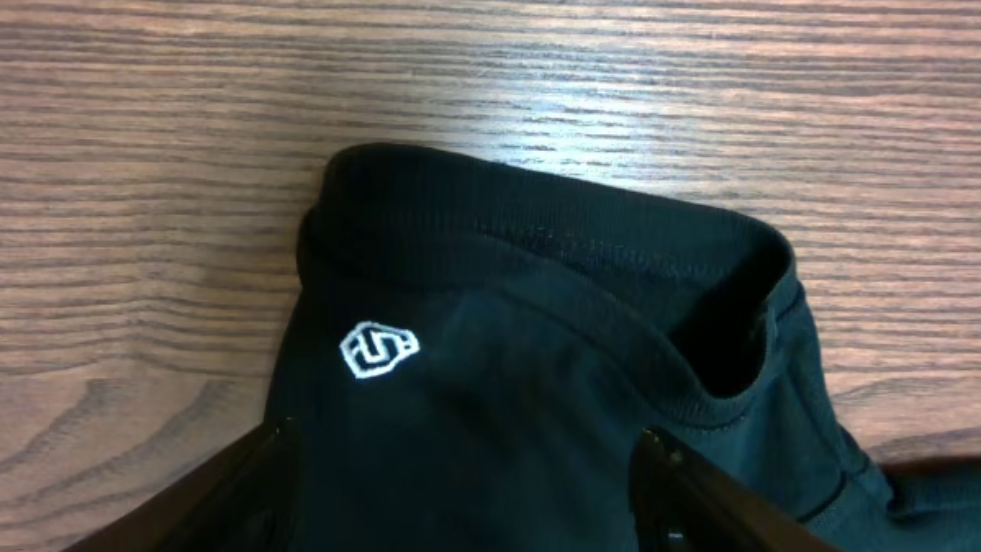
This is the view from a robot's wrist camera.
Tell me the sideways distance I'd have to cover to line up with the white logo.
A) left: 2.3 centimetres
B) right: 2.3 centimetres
A

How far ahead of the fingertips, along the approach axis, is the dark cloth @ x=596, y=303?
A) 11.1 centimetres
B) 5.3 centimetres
B

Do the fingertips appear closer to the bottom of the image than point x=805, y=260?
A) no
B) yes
B

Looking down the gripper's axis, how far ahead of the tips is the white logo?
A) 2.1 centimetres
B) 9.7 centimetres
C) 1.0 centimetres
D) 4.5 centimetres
D

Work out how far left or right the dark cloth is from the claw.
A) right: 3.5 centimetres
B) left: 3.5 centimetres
A

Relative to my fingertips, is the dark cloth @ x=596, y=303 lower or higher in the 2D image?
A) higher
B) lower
A

